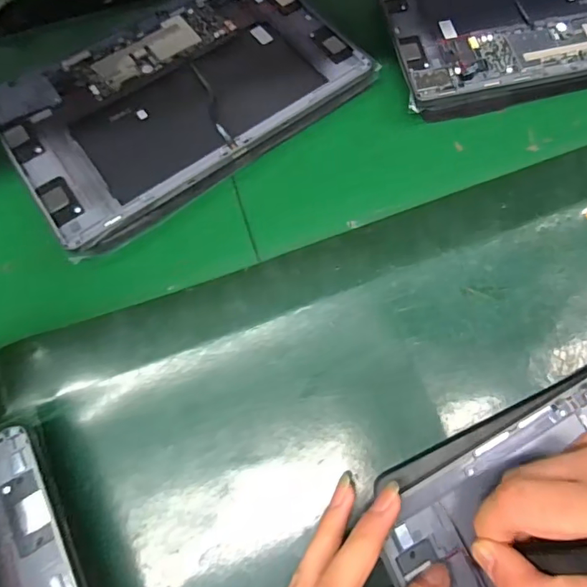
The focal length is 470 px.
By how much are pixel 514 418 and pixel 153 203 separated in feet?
0.874

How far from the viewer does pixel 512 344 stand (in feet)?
0.943

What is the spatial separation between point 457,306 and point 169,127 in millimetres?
248

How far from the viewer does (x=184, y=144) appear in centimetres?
35.0

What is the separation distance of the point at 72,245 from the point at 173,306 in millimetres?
76

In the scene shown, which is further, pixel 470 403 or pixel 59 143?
pixel 59 143

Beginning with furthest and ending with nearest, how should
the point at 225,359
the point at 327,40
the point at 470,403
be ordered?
the point at 327,40, the point at 225,359, the point at 470,403

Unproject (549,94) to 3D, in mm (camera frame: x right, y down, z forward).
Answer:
(201, -156, 324)

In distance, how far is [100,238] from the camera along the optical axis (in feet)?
1.098

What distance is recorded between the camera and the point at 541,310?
0.947 feet

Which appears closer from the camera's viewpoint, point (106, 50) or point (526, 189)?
point (526, 189)

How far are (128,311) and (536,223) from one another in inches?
10.96

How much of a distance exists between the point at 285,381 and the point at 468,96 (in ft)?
0.811

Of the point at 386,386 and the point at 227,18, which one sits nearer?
the point at 386,386

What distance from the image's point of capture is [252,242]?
1.118 feet

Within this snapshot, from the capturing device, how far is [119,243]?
1.100 ft

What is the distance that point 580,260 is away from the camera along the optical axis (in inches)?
11.50

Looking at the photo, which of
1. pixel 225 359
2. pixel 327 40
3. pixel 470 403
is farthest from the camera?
pixel 327 40

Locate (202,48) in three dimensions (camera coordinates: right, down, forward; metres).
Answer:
(-0.073, -0.200, 0.377)

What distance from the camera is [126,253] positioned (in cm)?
33.6

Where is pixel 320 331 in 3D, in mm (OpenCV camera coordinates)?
(19, 23, 304)

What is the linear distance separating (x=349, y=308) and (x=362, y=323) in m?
0.013

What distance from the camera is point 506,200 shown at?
0.311 metres
